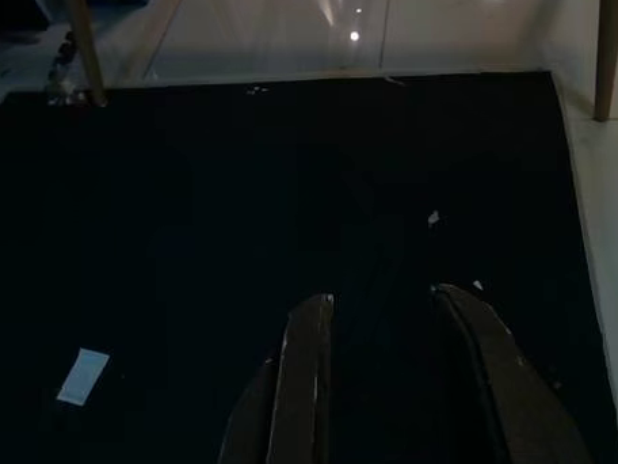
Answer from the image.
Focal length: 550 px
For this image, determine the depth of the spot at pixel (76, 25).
113.1 cm
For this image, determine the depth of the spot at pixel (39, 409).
90.1 cm
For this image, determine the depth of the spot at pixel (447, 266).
89.1 cm
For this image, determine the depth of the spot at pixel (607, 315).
80.4 cm
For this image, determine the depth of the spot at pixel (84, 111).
128.7 cm
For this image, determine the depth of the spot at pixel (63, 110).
130.5 cm
